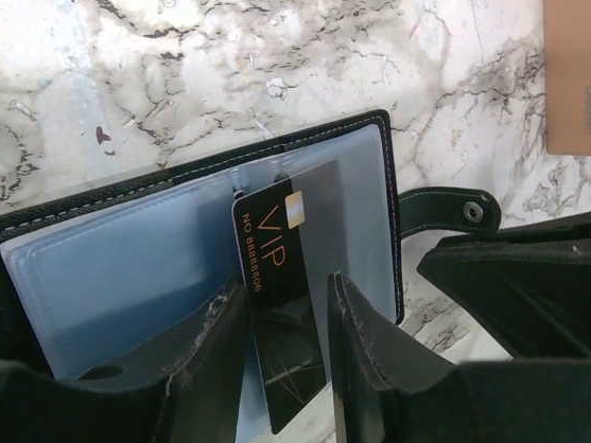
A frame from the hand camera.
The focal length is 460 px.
Operator: How far does the camera sit from the surface at 195,213?
Robot: around 14.0 centimetres
Operator: How far does the camera sit from the surface at 249,236?
Robot: around 14.1 centimetres
Operator: Is the surface at 312,64 nearer the camera than the surface at 126,304, or is it the reverse?
Robot: the surface at 126,304
Operator: nearer the camera? the surface at 415,103 or the surface at 42,12
Robot: the surface at 42,12
Operator: Depth to the surface at 73,94, please.
Robot: around 12.0 centimetres
